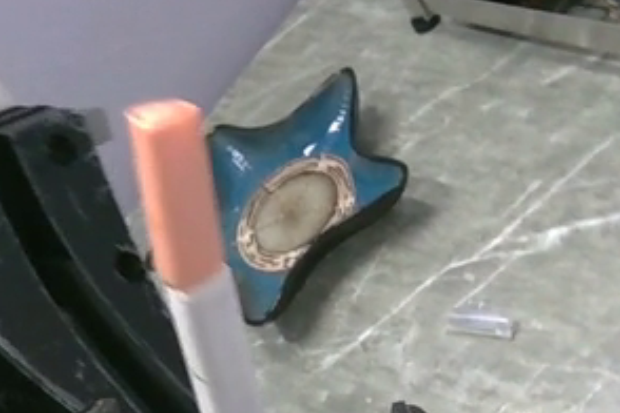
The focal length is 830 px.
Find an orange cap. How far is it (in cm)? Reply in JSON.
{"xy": [171, 159], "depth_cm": 13.5}
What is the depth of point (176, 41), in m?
0.77
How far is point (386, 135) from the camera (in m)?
0.63
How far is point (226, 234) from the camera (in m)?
0.65
